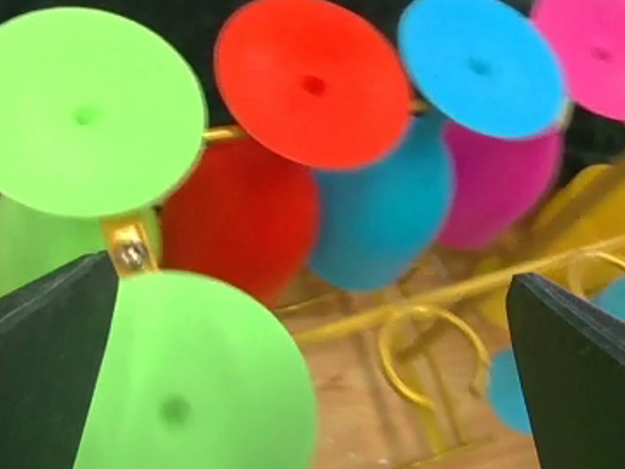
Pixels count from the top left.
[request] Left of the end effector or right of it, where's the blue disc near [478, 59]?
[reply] right
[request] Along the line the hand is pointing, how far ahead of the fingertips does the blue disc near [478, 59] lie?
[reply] 5.7 inches
